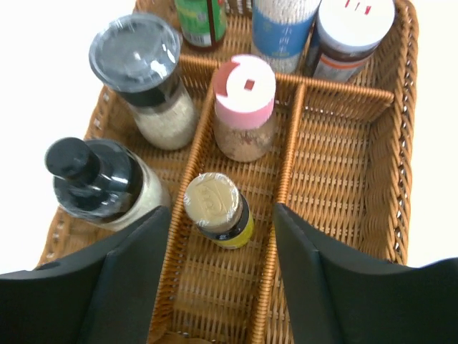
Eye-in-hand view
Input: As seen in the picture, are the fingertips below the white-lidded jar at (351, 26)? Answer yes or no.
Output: Yes.
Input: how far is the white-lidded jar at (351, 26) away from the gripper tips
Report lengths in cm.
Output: 19.7 centimeters.
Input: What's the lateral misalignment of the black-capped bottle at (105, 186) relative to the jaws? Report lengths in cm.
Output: Left: 7.6 centimeters.
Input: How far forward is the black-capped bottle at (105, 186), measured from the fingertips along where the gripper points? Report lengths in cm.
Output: 3.0 centimeters.
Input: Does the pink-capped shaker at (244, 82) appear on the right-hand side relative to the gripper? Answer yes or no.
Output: Yes.
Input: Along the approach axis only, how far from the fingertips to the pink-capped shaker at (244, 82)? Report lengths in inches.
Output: 4.1 inches.
